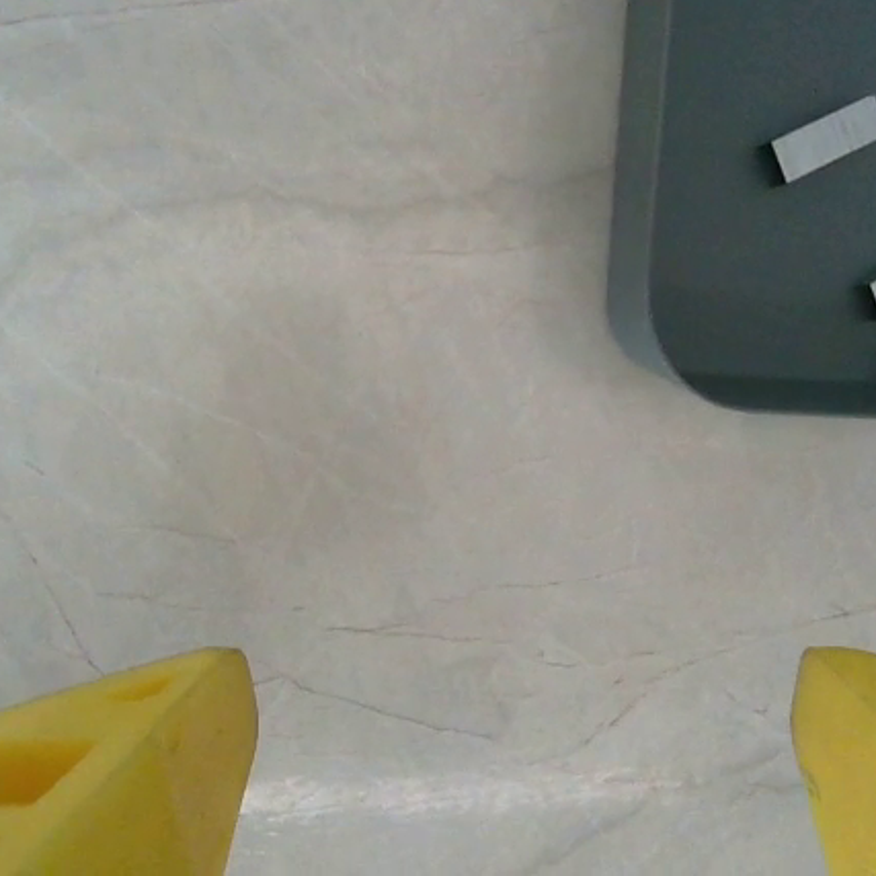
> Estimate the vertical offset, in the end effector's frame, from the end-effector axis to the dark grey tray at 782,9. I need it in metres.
Up: 0.069m.
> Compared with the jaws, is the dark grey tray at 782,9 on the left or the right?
Right!
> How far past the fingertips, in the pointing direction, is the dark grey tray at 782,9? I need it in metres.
Approximately 0.180m.
